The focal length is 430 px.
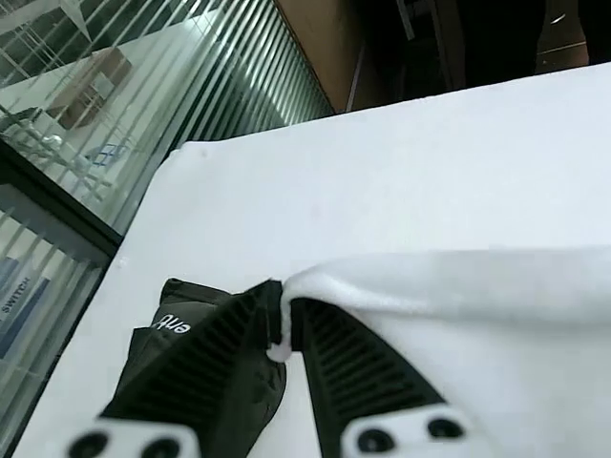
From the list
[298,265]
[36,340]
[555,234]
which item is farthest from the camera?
[36,340]

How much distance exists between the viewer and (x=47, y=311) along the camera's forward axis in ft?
1.813

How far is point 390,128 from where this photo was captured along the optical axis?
51.5 cm

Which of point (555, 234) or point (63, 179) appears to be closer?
point (555, 234)

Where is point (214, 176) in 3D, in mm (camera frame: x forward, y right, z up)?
(600, -127, 72)

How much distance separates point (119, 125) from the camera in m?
0.709

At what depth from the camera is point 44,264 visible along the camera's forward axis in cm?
55.7

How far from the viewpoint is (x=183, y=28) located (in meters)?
0.863

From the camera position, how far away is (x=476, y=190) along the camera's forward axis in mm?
416

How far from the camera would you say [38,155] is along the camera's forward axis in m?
0.587

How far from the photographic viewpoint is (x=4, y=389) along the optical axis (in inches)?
19.55

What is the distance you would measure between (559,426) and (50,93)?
69.2cm

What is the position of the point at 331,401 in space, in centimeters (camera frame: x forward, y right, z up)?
(8.6, 0.5, -3.5)

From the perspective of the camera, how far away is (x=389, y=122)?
52.3 centimetres

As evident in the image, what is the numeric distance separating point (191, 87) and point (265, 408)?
2.291 feet

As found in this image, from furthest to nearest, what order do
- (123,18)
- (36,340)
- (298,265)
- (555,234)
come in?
(123,18), (36,340), (298,265), (555,234)

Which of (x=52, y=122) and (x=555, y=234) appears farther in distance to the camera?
(x=52, y=122)

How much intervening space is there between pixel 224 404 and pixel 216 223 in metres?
0.464

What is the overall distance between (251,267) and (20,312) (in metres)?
0.298

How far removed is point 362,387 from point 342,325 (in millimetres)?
23

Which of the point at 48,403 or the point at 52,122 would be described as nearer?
the point at 48,403

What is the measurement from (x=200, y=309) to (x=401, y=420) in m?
0.350

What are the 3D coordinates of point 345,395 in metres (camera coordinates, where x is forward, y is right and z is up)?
(0.086, 0.008, -0.033)
